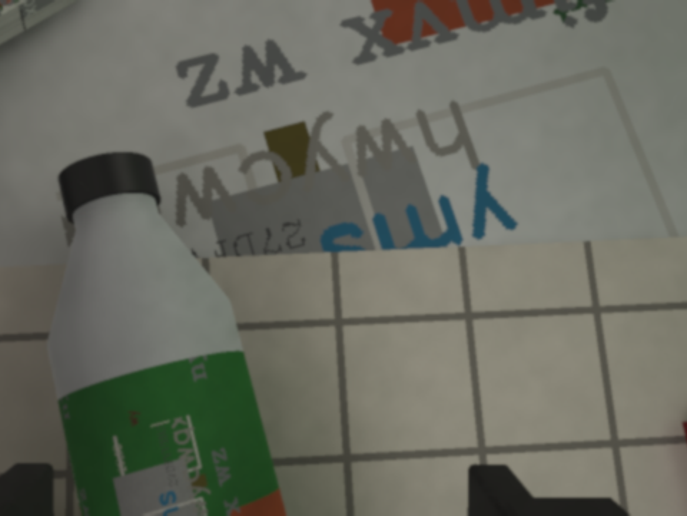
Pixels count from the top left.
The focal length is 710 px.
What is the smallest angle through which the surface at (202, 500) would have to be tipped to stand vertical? roughly 70°
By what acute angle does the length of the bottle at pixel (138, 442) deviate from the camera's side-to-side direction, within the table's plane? roughly 74°
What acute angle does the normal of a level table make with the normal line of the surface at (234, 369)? roughly 63°
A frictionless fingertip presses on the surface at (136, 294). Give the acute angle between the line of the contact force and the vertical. roughly 26°
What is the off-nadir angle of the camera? roughly 13°
